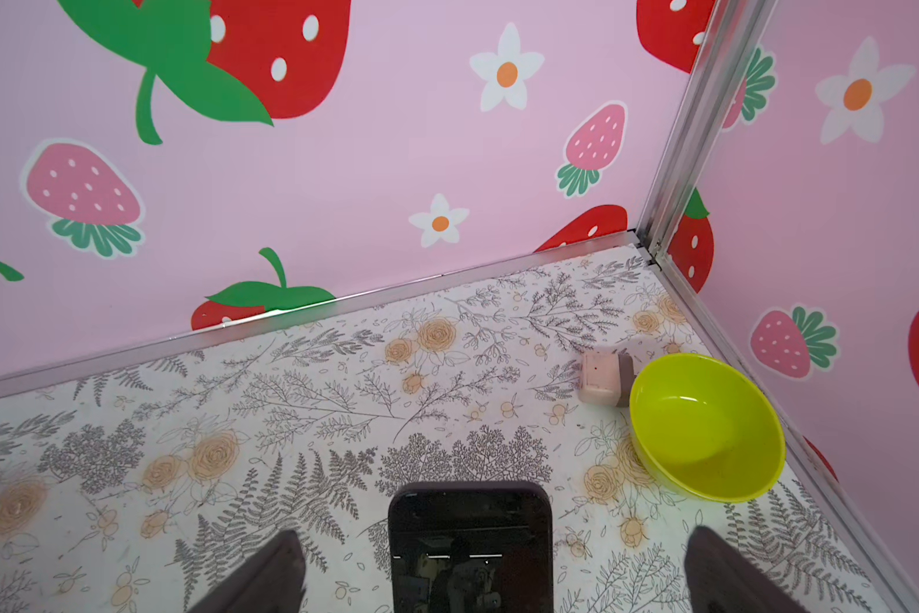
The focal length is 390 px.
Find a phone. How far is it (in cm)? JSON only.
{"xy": [471, 594], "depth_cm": 17.3}
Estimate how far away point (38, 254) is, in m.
0.328
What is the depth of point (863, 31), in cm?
27.1
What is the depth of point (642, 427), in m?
0.334
